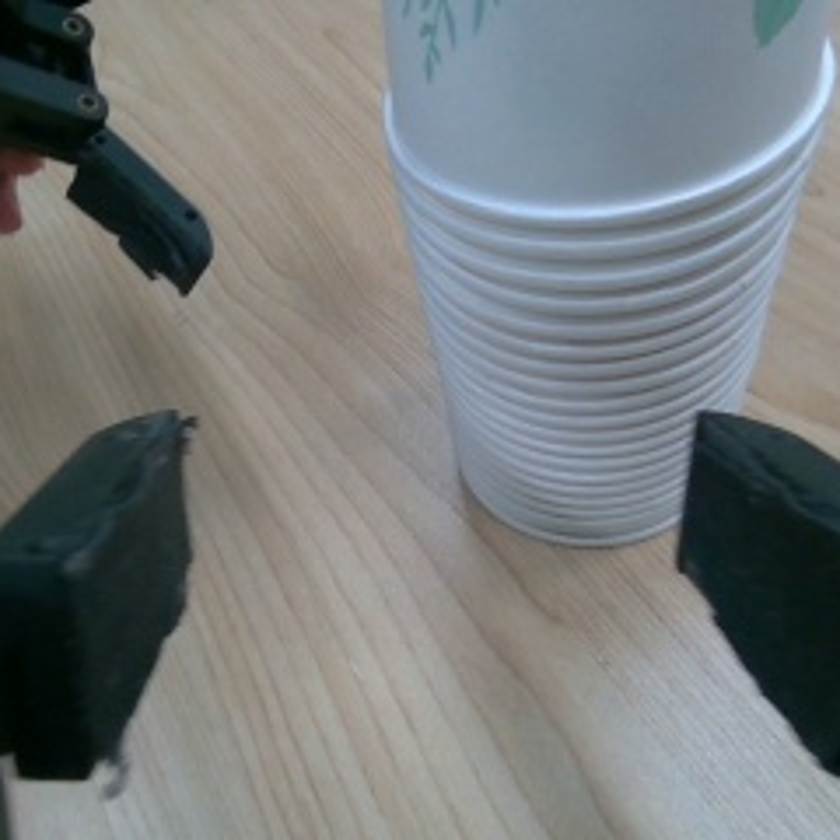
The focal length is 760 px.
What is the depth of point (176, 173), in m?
0.34
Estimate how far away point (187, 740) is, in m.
0.19
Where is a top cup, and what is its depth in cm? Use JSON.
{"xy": [579, 103], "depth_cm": 10.2}
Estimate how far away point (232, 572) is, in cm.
21.2
